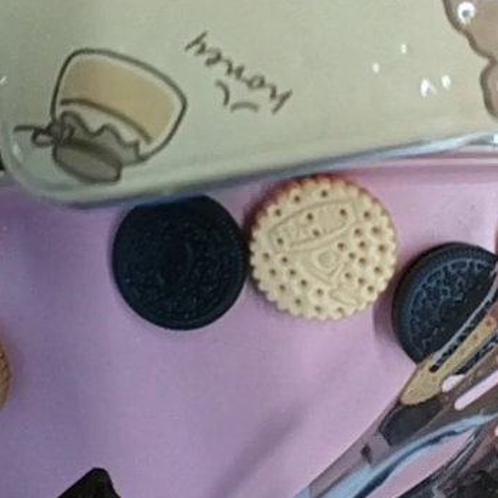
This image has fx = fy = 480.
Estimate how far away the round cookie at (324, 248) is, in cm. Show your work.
Actual span ≈ 4.6 cm
Opposite edges: (251, 248), (395, 248)
Apparent span = 395 - 251 = 144 px
Depth = focal length · actual span / apparent span = 480 · 4.6 / 144 = 15.3 cm
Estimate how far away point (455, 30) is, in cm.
9.3
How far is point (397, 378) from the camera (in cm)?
17.0
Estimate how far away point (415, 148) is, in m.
0.10
